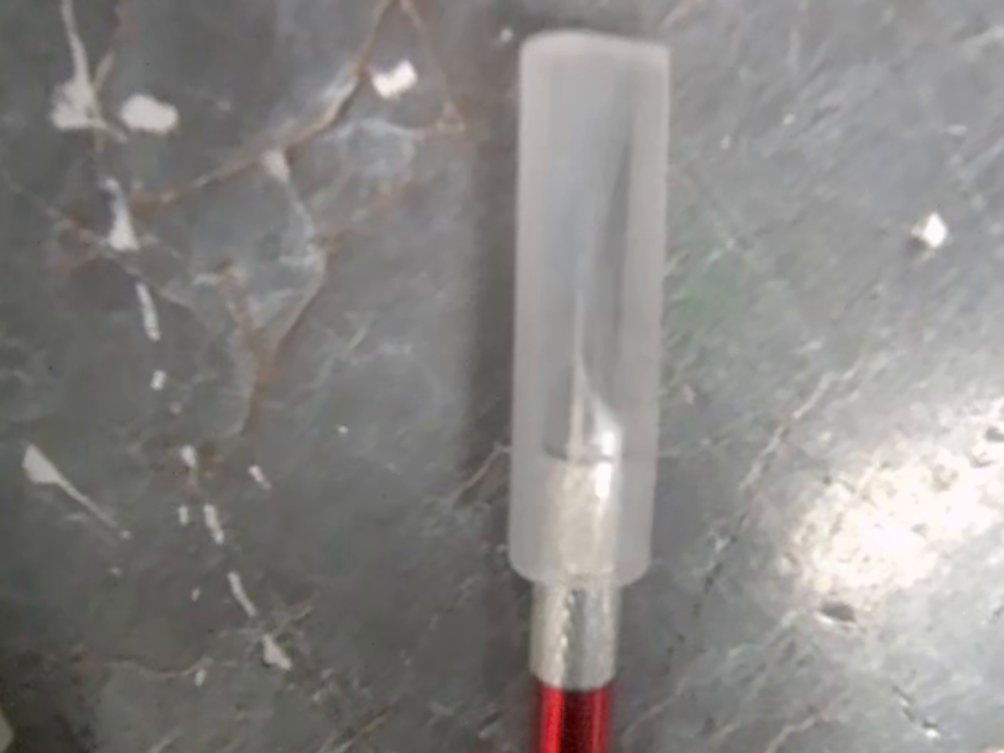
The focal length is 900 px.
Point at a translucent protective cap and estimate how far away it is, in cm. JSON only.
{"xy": [572, 458], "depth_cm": 7.8}
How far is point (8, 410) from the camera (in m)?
0.082
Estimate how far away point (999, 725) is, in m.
0.089
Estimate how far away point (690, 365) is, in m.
0.081
